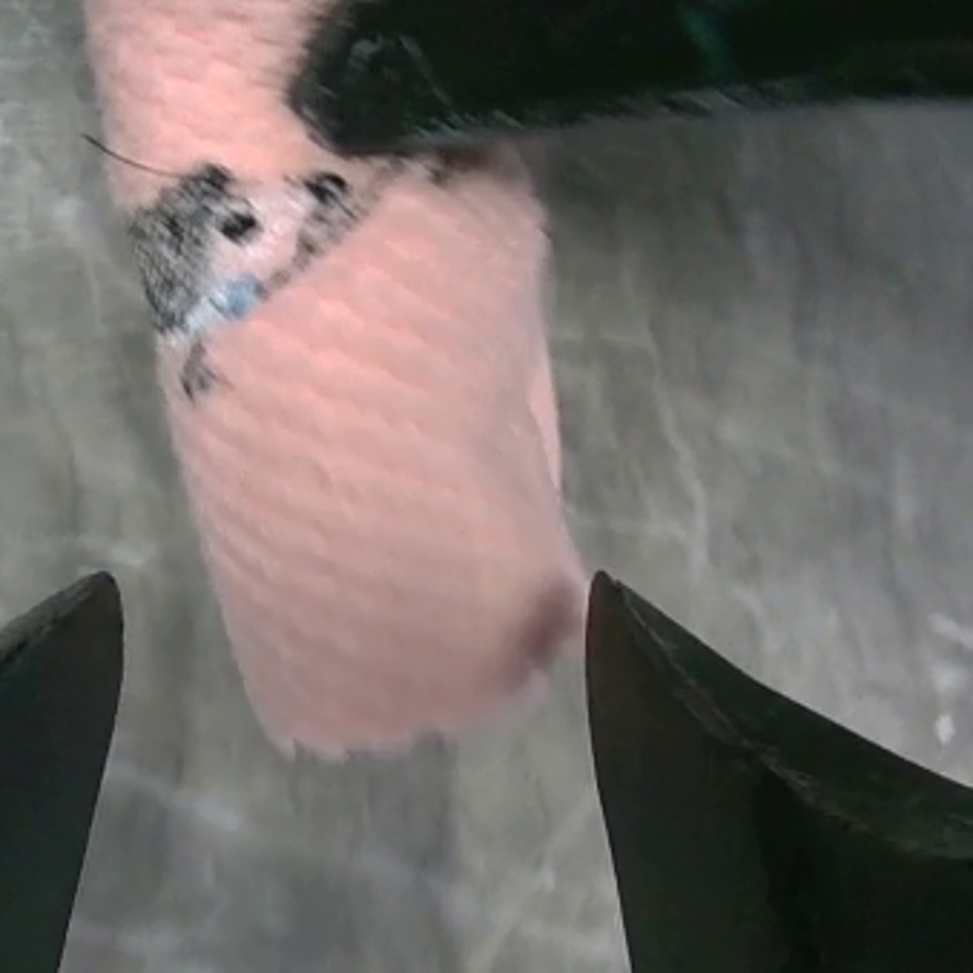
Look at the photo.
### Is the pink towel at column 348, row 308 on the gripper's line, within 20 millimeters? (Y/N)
N

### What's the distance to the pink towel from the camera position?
Relative to the camera, the pink towel sits at a depth of 137 millimeters.

